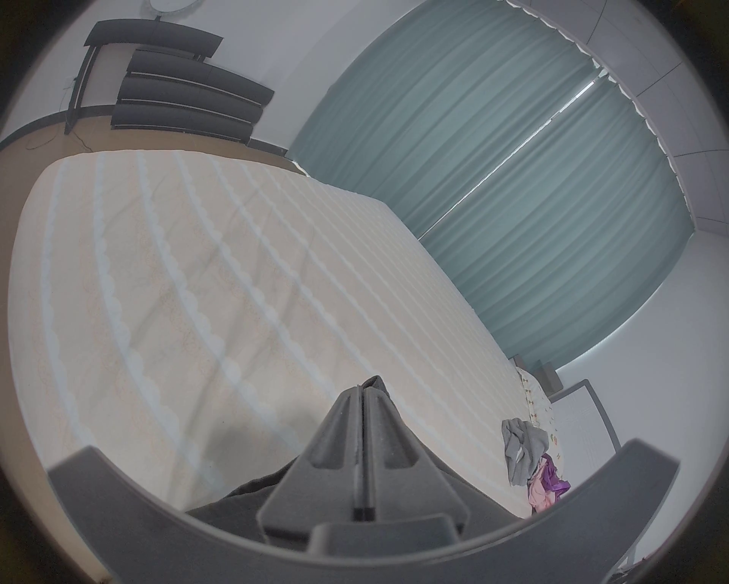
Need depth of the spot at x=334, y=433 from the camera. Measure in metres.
I'd estimate 0.062 m.
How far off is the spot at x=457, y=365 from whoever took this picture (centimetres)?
I'd say 51.1 cm.
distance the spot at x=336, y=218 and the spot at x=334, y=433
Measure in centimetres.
56.1 cm or so.
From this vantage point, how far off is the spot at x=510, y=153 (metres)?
It's 1.023 m away.
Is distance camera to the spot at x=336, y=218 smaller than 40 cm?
No
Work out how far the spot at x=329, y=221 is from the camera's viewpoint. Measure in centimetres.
I'd say 50.8 cm.
